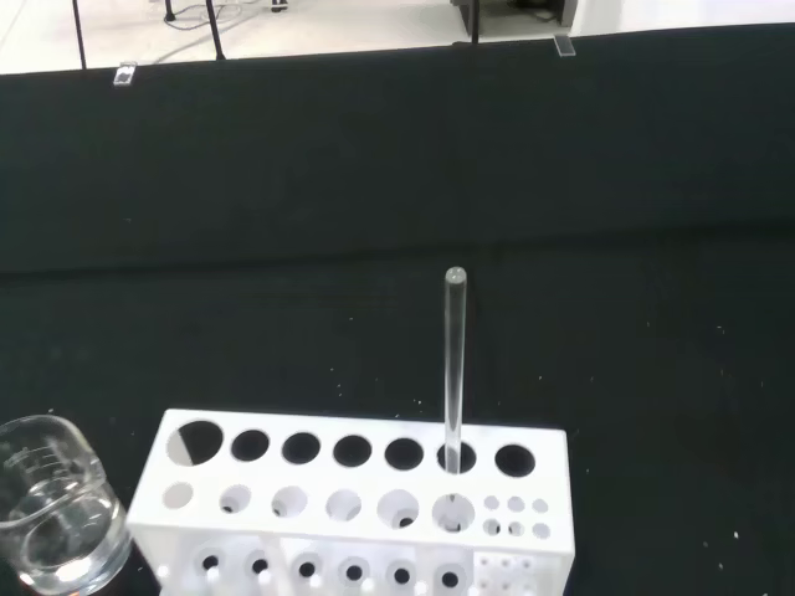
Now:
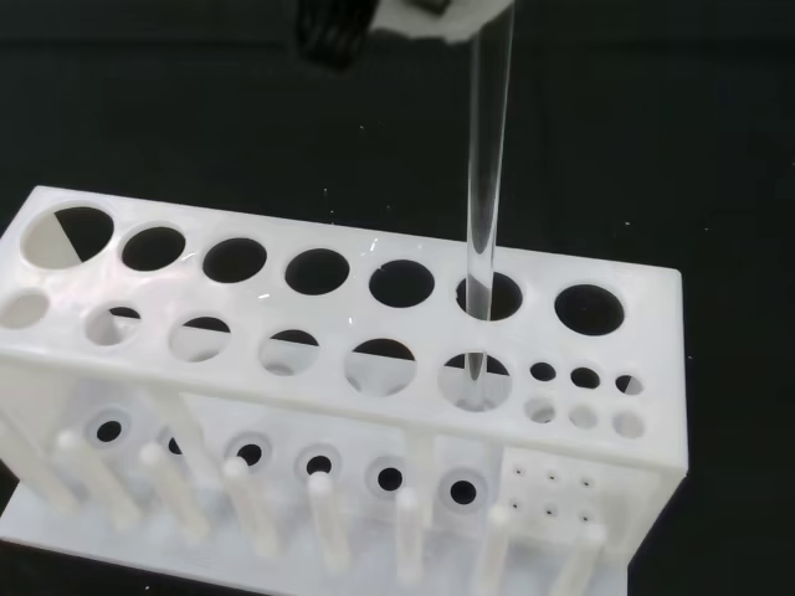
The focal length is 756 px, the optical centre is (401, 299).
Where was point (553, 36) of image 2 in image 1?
[478, 236]
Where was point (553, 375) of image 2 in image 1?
[497, 504]
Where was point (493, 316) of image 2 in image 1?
[461, 470]
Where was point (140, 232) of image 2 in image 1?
[240, 435]
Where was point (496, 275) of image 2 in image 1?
[462, 444]
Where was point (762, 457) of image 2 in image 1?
[638, 535]
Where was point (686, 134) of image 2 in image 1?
[575, 306]
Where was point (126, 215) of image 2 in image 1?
[229, 424]
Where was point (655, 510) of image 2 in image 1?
[564, 579]
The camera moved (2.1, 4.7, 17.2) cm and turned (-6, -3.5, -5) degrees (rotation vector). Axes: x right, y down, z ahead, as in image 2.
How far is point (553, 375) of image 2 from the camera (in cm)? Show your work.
In image 1: (497, 504)
Lens distortion: small
Corrected for the turn = (497, 504) rotated by (6, 3.5, 5) degrees = (527, 432)
Parallax in y = 432 - 375 = 57 px
Pixels from centre = 432 - 299 = 133 px
Depth = (focal length * move down - pixels from centre * move ahead) / parallax = (756 * 4.7 - 133 * 17.2) / 57 = (3553.2 - 2287.6) / 57 = 1265.6 / 57 = 22.2 cm
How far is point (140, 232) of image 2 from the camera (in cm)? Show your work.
In image 1: (240, 435)
Lens distortion: small
Corrected for the turn = (240, 435) rotated by (6, 3.5, 5) degrees = (282, 341)
Parallax in x = 282 - 140 = 142 px
Pixels from centre = 282 - 401 = -119 px
Depth = (focal length * move right - pixels from centre * move ahead) / parallax = (756 * 2.1 - (-119) * 17.2) / 142 = (1587.6 - (-2046.8)) / 142 = 3634.4 / 142 = 25.6 cm
